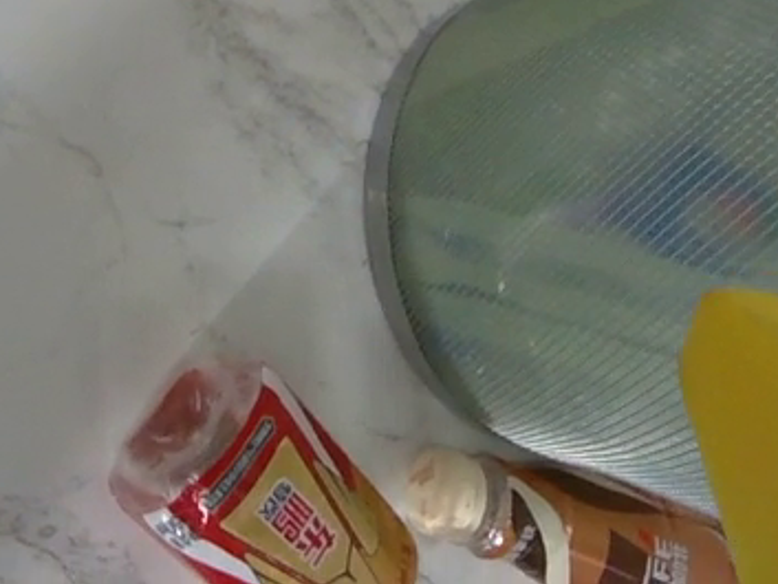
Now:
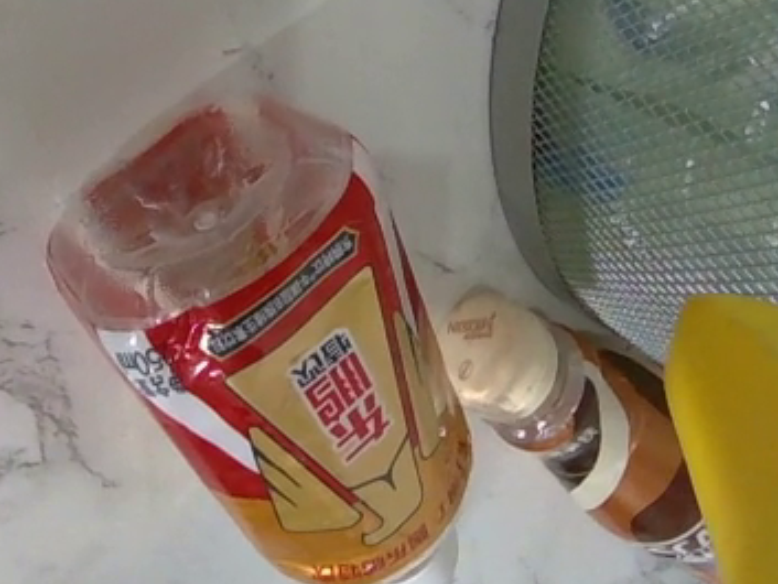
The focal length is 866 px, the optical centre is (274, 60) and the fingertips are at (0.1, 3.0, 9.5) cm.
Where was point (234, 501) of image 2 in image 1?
out of view
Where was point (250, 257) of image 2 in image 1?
[216, 448]
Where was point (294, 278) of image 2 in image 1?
[242, 453]
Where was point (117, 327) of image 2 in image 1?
[152, 510]
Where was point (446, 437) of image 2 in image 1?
[384, 540]
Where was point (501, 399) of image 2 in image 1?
[450, 520]
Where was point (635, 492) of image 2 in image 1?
[585, 572]
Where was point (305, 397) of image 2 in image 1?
[272, 527]
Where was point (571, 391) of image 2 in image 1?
[503, 501]
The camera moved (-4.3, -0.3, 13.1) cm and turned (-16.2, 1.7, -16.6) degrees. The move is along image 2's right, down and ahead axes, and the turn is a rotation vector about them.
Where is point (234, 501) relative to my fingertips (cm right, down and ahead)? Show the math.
In image 1: out of view, so can't triangulate
Depth by eye ≈ 16.2 cm
Right of the camera = (x - centre x) * depth / focal length = (234 - 274) * 16.2 / 866 = -0.7 cm
Down from the camera = (y - centre y) * depth / focal length = (501 - 60) * 16.2 / 866 = 8.2 cm
From the fingertips = (right, down, depth) - fingertips = (-0.7, 8.2, 16.2) - (0.1, 3.0, 9.5) = (-0.8, 5.2, 6.7) cm
Is that point where the fingertips would close? no
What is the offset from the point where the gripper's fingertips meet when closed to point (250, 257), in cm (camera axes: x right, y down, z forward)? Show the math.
In image 1: (216, 448)
Lens distortion: small
Corrected for the turn = (216, 448) rotated by (16.2, -1.7, 16.6) degrees = (129, 152)
Parallax in x = 129 - 250 = -121 px
Pixels from centre = 129 - 274 = -145 px
Depth = (focal length * move right - pixels from centre * move ahead) / parallax = (866 * (-4.3) - (-145) * 13.1) / (-121) = (-3723.8 - (-1899.5)) / (-121) = -1824.3 / (-121) = 15.1 cm
Right of the camera = (x - centre x) * depth / focal length = (250 - 274) * 15.1 / 866 = -0.4 cm
Down from the camera = (y - centre y) * depth / focal length = (257 - 60) * 15.1 / 866 = 3.4 cm
From the fingertips = (right, down, depth) - fingertips = (-0.4, 3.4, 15.1) - (0.1, 3.0, 9.5) = (-0.5, 0.4, 5.6) cm
Is that point where the fingertips would close? no
